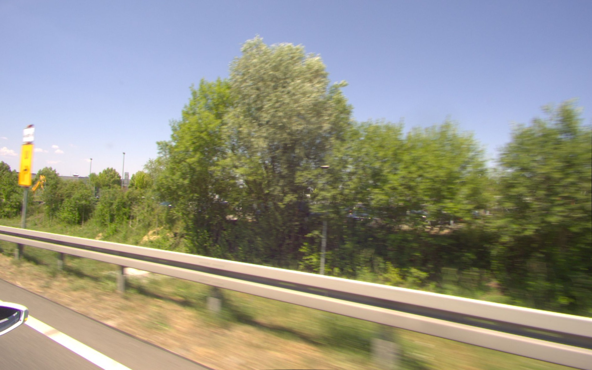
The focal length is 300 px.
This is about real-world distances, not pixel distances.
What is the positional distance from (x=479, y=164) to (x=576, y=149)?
2.38 meters

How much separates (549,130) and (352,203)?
696 cm

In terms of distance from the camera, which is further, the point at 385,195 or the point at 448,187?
the point at 385,195

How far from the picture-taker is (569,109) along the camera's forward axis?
9.34 metres

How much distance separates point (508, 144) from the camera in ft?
35.3

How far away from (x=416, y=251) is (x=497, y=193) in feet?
13.4

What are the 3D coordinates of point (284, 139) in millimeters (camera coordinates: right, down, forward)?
(-500, -2090, 12844)

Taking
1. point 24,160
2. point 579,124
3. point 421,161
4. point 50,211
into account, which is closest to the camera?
point 24,160

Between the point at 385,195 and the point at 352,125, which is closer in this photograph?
the point at 385,195

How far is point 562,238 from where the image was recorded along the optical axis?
1009cm

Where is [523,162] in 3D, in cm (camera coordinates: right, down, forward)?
(681, -81, 910)

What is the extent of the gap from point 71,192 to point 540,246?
34.9 meters

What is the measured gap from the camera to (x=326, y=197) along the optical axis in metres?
12.7

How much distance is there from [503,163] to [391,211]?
14.8 feet

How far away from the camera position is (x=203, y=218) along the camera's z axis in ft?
65.7

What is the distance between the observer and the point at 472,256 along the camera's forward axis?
12.1 m

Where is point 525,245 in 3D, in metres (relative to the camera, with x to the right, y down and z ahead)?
(9.75, 2.25, 12.90)

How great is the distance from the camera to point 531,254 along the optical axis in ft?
39.6

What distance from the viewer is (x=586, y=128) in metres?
8.85

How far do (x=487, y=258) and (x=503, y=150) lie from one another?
5.01m

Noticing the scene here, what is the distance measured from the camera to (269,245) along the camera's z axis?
51.7ft

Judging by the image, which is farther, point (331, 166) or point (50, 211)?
point (50, 211)

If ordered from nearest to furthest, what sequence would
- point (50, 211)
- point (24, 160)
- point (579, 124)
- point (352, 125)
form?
point (24, 160) < point (579, 124) < point (352, 125) < point (50, 211)
